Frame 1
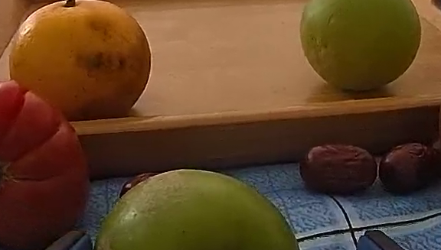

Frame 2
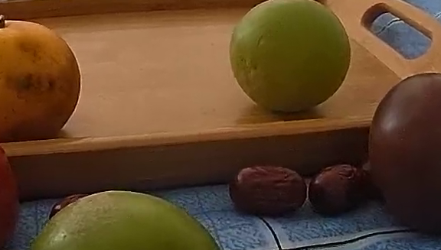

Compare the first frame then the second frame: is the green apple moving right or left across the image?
left

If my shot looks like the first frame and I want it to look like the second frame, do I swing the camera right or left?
right

